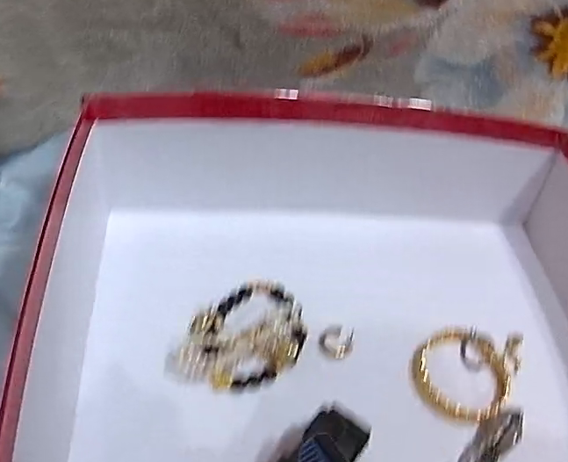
Operator: Taking depth into account, what's the distance between the spot at pixel (276, 16) and the spot at pixel (174, 228)?
Robot: The estimated distance from the spot at pixel (174, 228) to the spot at pixel (276, 16) is 159 mm.
Operator: How far from the camera would you say the spot at pixel (174, 228) is?
Robot: Measured from the camera, the spot at pixel (174, 228) is 340 mm away.
Operator: Is the spot at pixel (198, 145) nearer to the camera than the spot at pixel (436, 34), or the other way round?
Robot: Of the spot at pixel (436, 34) and the spot at pixel (198, 145), nearest the camera position is the spot at pixel (198, 145).
Operator: I'd like to know which is nearer the camera: the spot at pixel (87, 377) or the spot at pixel (276, 16).
Robot: Of the spot at pixel (87, 377) and the spot at pixel (276, 16), the one in front from the camera's view is the spot at pixel (87, 377).
Operator: How far away does the spot at pixel (3, 296) sit from the point where this was shot?
Robot: Seen from the camera, the spot at pixel (3, 296) lies at a depth of 277 mm.
